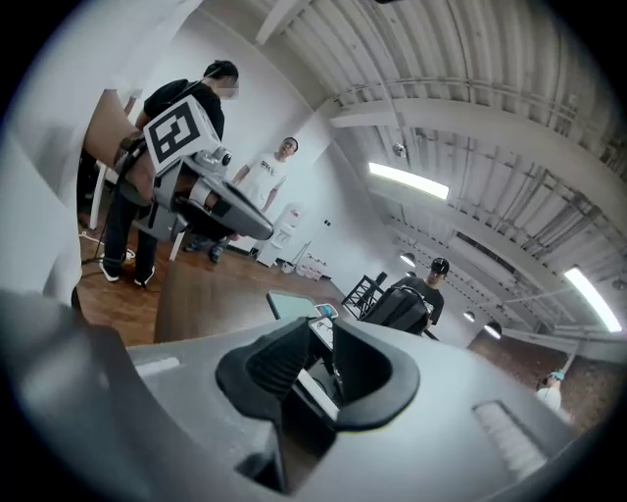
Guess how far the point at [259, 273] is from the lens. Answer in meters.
2.2 metres.
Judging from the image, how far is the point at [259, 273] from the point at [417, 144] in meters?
2.9 metres.
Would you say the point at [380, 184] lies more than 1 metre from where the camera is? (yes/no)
Yes.
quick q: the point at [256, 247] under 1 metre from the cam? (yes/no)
No.
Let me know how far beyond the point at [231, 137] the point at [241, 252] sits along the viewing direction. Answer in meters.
0.8 metres.
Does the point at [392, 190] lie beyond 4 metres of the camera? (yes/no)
No.
